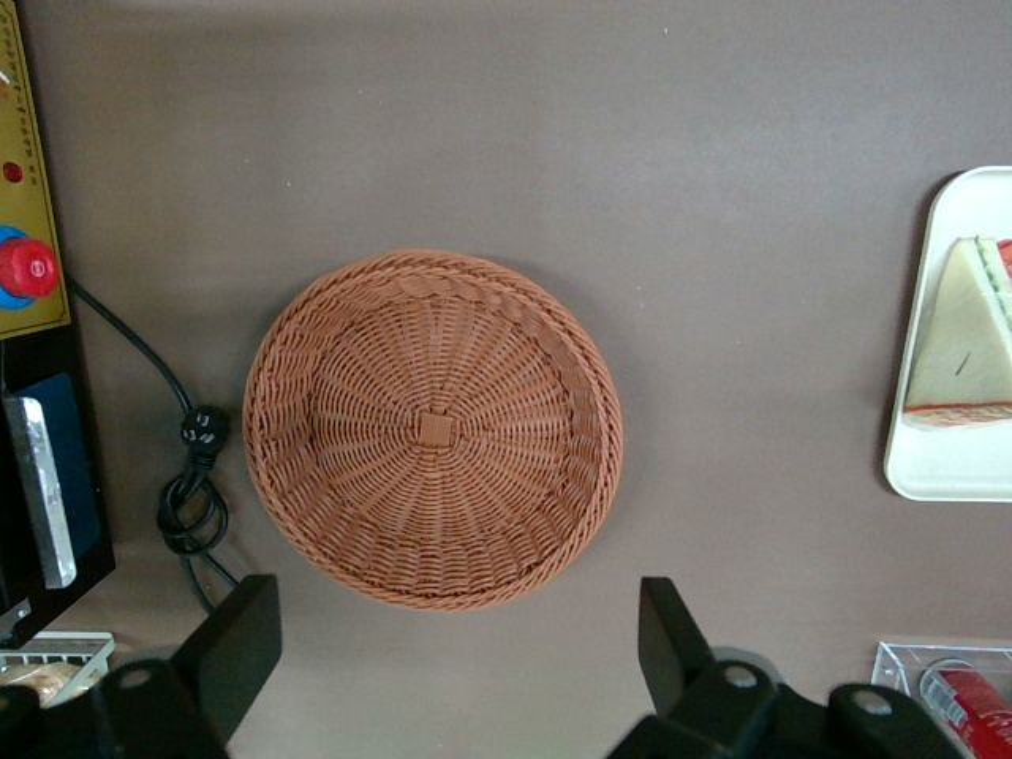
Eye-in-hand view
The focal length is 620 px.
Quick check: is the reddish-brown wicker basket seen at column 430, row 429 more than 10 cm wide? Yes.
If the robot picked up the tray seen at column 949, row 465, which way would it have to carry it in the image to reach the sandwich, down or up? Up.
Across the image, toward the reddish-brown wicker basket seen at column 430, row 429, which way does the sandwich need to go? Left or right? Left.
